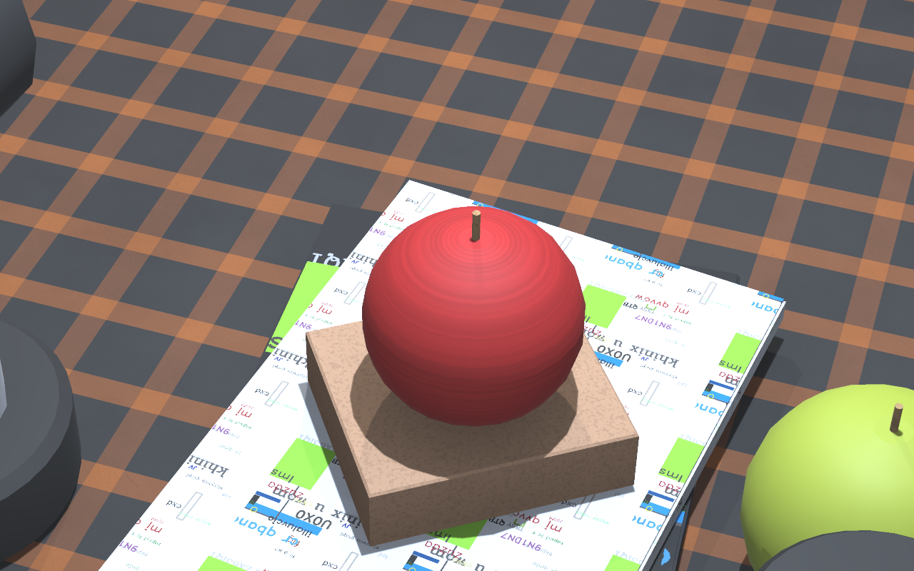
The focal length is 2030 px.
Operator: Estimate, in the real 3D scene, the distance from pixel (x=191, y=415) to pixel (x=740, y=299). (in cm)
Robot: 20.3
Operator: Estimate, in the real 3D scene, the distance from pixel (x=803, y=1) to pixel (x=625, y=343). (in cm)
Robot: 26.6
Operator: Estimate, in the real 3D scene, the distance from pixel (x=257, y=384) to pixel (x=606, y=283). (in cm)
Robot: 13.5
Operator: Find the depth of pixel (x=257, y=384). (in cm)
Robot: 70.2
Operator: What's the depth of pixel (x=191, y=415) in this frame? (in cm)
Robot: 71.9
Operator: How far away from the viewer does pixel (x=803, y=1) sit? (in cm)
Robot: 91.8
